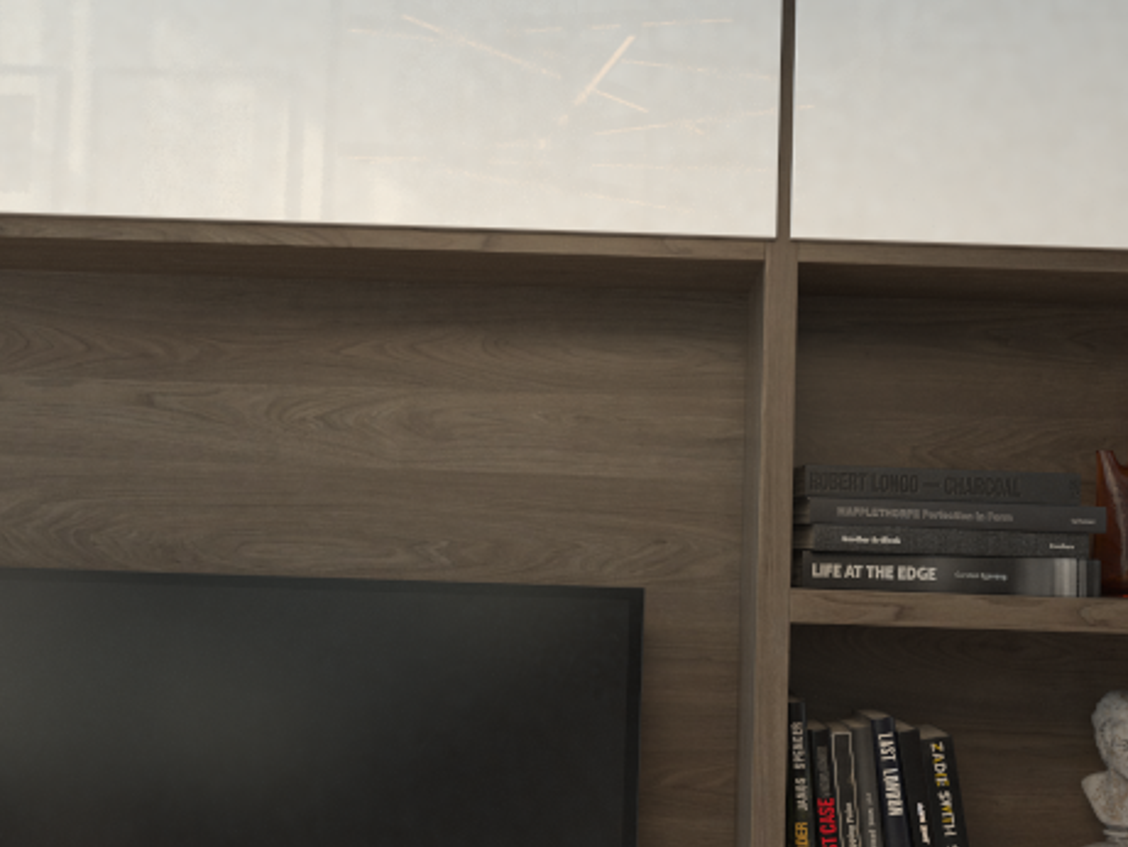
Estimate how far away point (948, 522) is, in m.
2.465
